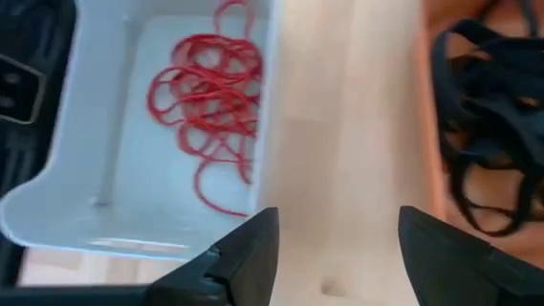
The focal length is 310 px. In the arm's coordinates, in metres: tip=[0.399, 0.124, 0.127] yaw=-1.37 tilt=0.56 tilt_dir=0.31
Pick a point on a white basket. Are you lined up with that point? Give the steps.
White basket: at (109, 202)
Where the gripper would land: (330, 230)
Offset right in the picture ≈ -0.169 m
Offset up in the picture ≈ 0.019 m
Picture right, in the arm's axes = (cos(yaw), sin(yaw)) = (cos(-1.37), sin(-1.37)) = (0.199, -0.980)
Picture up, in the arm's axes = (-sin(yaw), cos(yaw)) = (0.980, 0.199)
Move = offset right × picture right + offset up × picture up = -0.169 × (0.199, -0.980) + 0.019 × (0.980, 0.199) = (-0.015, 0.169) m
New position = tip + move = (0.399, 0.124) + (-0.015, 0.169) = (0.384, 0.293) m
Length of the move = √((-0.015)² + 0.169²) = 0.170 m
Lined up (within 0.02 m)? 0.170 ≥ 0.02, so no
